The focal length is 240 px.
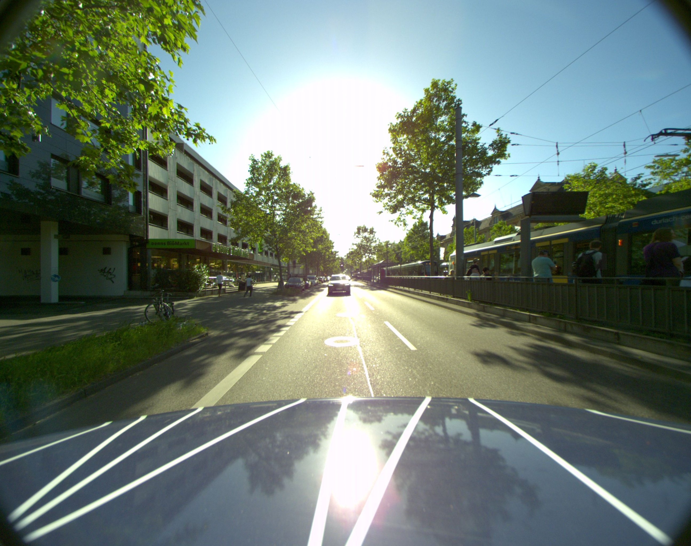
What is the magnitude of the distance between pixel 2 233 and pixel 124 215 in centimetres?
898

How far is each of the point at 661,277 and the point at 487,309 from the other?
441 cm

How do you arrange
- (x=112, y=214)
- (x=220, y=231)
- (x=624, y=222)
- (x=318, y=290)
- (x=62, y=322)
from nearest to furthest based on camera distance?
(x=624, y=222) → (x=62, y=322) → (x=112, y=214) → (x=318, y=290) → (x=220, y=231)

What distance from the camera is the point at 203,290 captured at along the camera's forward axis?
684 inches

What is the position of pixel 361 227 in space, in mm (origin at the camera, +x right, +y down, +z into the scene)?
(2944, -9752, 48864)

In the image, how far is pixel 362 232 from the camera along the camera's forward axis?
51113mm

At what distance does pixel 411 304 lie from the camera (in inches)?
523

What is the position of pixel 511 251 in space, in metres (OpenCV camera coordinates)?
(8.44, -1.26, 12.41)

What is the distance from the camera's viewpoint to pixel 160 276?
16.6 meters

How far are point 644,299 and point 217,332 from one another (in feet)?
31.7

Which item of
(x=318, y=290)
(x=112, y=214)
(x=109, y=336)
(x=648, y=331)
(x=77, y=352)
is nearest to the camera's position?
(x=648, y=331)

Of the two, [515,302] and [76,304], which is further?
[76,304]

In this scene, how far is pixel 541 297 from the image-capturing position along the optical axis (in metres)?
6.11

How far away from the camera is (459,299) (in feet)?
33.7

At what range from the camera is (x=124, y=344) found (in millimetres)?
5265

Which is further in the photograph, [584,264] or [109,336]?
[109,336]

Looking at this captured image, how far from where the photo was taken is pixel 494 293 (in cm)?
796

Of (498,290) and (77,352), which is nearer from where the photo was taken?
(77,352)

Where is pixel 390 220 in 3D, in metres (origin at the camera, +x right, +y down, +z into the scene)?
(3.55, -4.46, 19.74)

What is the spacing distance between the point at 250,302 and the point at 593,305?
582 inches

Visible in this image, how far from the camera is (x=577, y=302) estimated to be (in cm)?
510

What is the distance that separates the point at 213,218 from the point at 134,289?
15911 mm

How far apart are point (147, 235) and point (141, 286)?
3551mm
